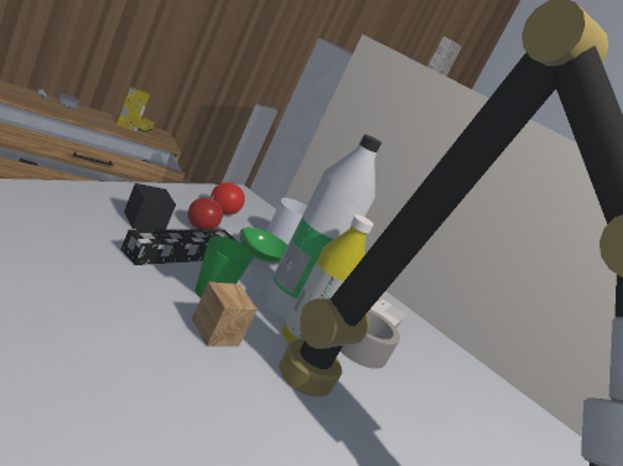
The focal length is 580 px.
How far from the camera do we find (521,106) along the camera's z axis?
0.60m

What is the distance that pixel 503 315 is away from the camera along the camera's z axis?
1.29 m

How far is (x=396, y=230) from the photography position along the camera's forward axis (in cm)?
69.0

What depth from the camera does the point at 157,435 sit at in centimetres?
60.7

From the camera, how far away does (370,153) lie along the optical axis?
0.86 meters

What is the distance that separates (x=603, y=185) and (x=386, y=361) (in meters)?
0.48

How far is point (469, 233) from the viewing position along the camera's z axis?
1.32 m

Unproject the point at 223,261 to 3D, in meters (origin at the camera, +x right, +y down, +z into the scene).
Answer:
(-0.125, 0.041, 0.838)

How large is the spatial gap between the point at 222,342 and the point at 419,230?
0.31 m

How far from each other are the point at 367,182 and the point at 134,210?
0.40 meters

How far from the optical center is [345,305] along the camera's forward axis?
2.429 ft

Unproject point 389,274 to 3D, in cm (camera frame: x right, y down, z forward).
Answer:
(9.5, 5.1, 71.1)

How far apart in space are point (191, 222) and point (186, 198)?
13.9 cm

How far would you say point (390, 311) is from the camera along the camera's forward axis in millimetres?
1069

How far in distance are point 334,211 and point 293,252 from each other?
9.7cm

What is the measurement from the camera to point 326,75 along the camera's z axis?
2.18m

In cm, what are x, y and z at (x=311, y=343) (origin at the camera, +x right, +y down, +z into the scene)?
(0.0, 14.3, 76.1)

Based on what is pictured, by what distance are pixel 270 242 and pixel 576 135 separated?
26.37 inches
